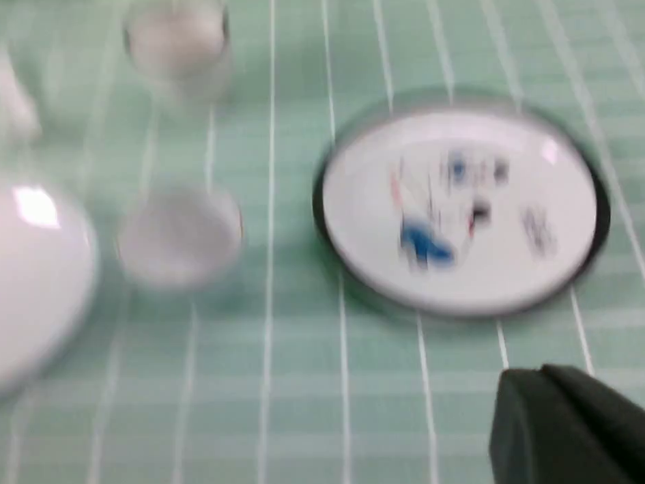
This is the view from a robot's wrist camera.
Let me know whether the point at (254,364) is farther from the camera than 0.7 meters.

no

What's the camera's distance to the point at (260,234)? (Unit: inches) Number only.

17.5

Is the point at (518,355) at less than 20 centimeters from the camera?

no

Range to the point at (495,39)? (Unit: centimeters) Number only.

55.1

